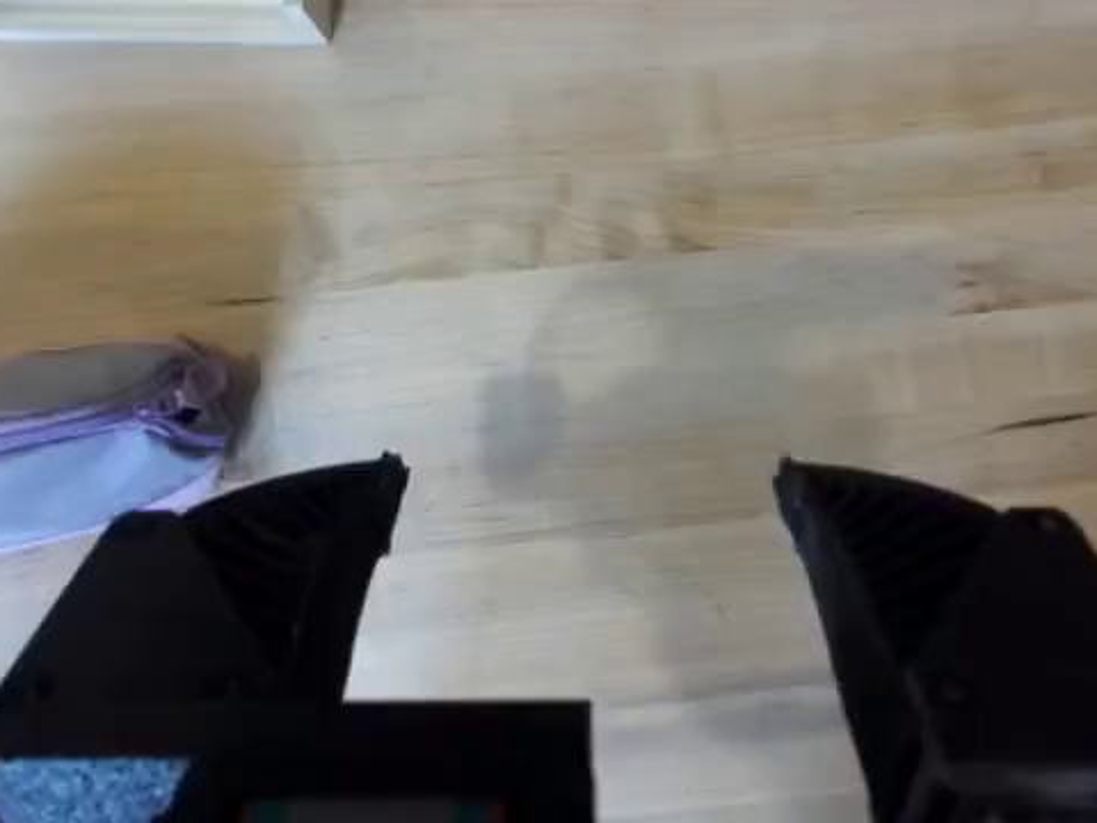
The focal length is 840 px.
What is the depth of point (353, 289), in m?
0.42
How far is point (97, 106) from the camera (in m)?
0.42
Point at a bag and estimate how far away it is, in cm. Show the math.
Location: (1, 458)
Edges: (21, 358), (43, 540)
Size in the image = √((43 - 21)² + (540 - 358)²) = 183 px
True size ≈ 8.2 cm
Distance from the camera = focal length × true size / size in the image = 840 × 8.2 / 183 = 37.6 cm
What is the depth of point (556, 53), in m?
0.42
